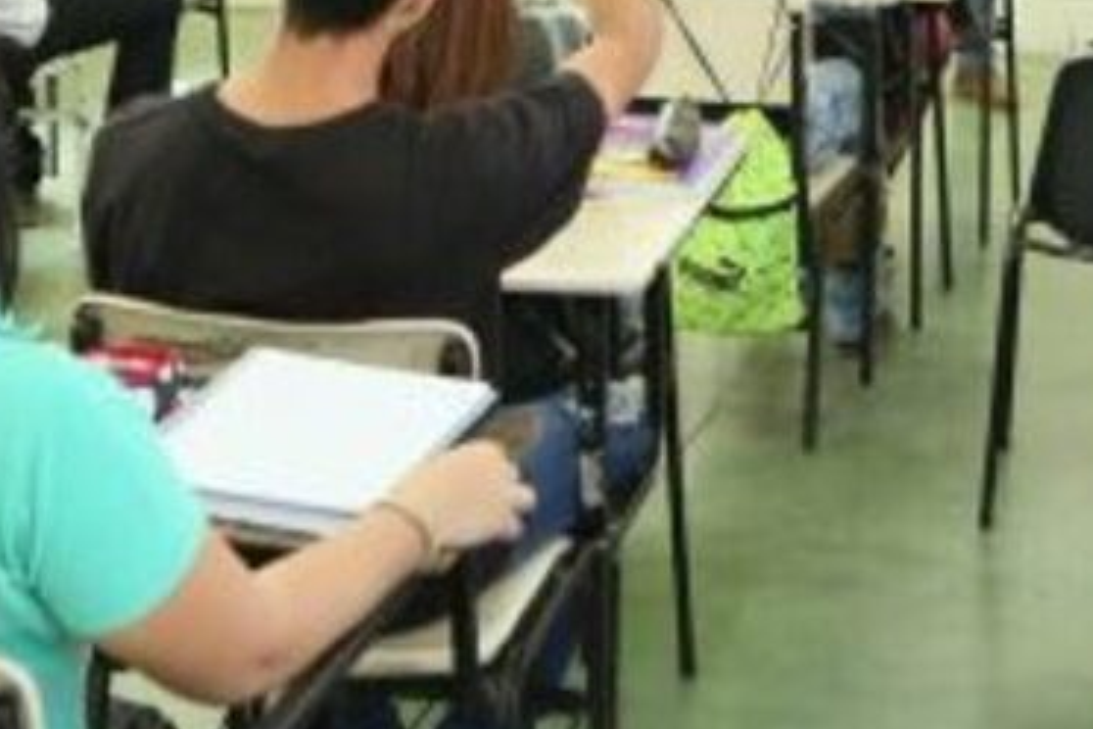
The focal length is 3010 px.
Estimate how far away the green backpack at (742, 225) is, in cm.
480.9
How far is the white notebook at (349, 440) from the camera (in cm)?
236.5
